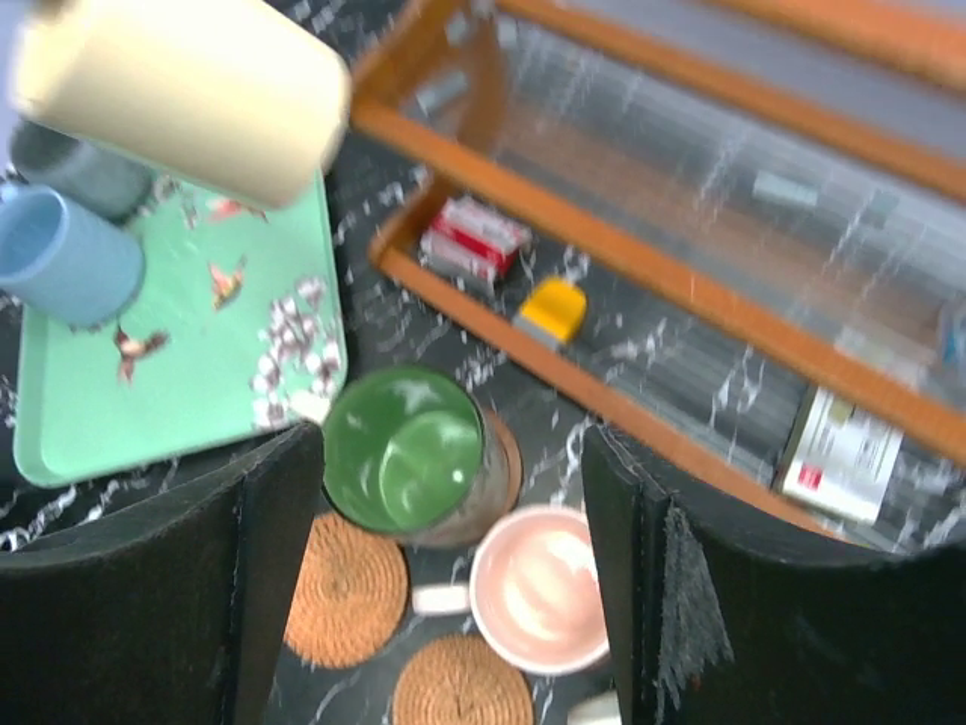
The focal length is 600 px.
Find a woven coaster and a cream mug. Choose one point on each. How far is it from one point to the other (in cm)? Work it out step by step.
Woven coaster: pixel (455, 683), depth ~ 40.2 cm
Cream mug: pixel (532, 595), depth ~ 40.4 cm
Difference across the image ~ 7.9 cm
Depth difference = 40.4 - 40.2 = 0.2 cm
Total distance = sqrt(difference across the image**2 + depth difference**2) = sqrt(7.9**2 + 0.2**2) = 7.9 cm
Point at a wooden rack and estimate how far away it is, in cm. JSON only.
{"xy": [417, 52], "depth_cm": 39.0}
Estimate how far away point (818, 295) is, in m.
0.450
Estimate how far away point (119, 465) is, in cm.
49.7
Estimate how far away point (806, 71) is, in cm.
33.6
